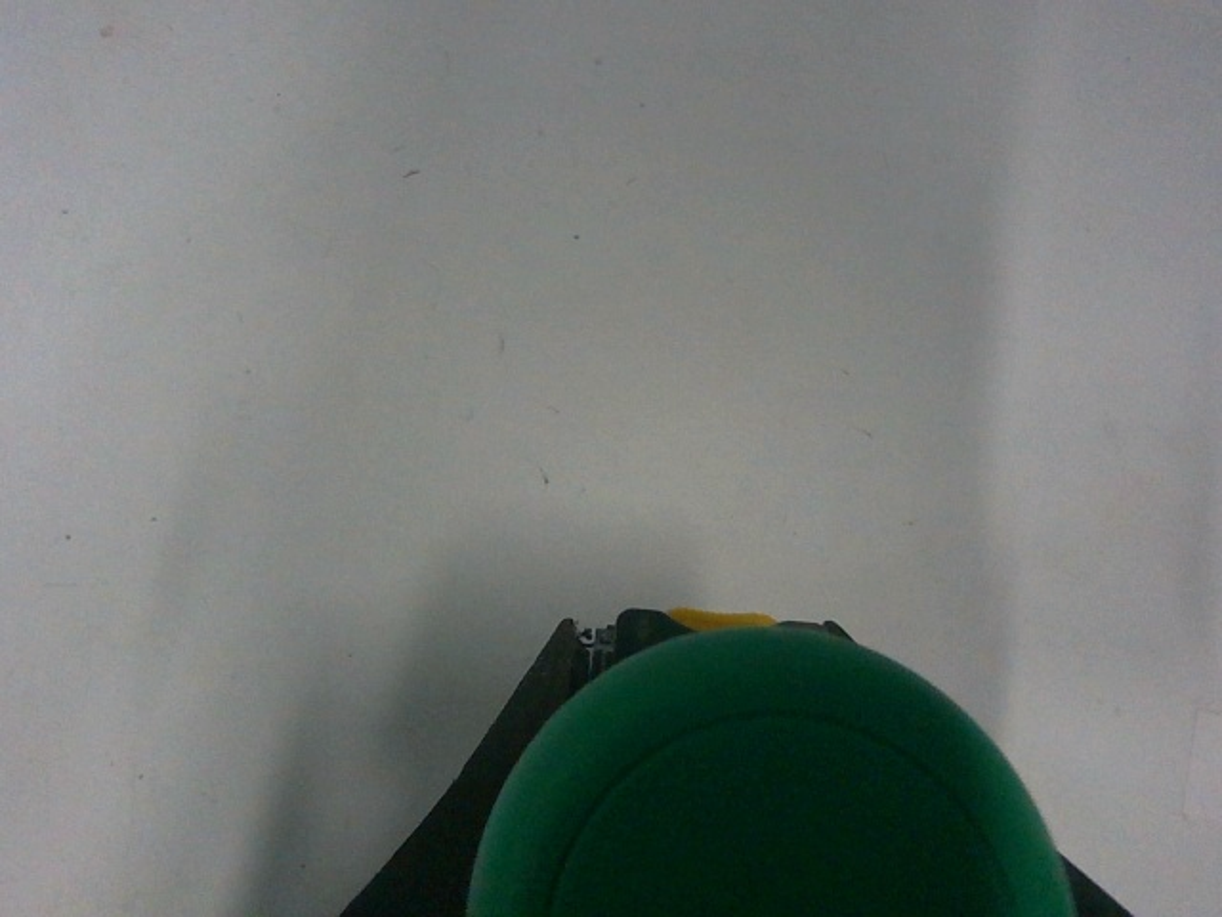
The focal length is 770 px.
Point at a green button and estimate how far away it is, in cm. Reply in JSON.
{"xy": [766, 782], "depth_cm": 6.0}
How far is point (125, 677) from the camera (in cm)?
11.6
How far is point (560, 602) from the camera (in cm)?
12.2
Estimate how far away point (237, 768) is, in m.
0.115
